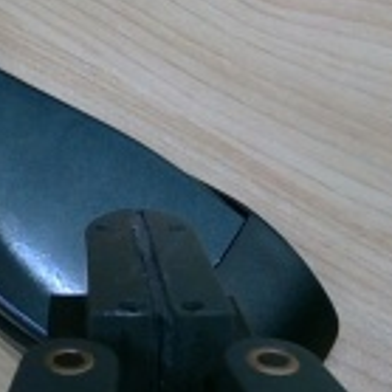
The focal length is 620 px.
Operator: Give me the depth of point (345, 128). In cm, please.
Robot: About 15.7 cm
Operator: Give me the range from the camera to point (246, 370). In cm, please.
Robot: About 6.5 cm
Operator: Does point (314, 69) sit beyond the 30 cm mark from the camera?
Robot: No
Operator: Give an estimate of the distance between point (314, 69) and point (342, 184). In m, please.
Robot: About 0.036 m
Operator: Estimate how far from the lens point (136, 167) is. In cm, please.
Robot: About 13.1 cm
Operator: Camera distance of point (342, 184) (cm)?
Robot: About 14.8 cm
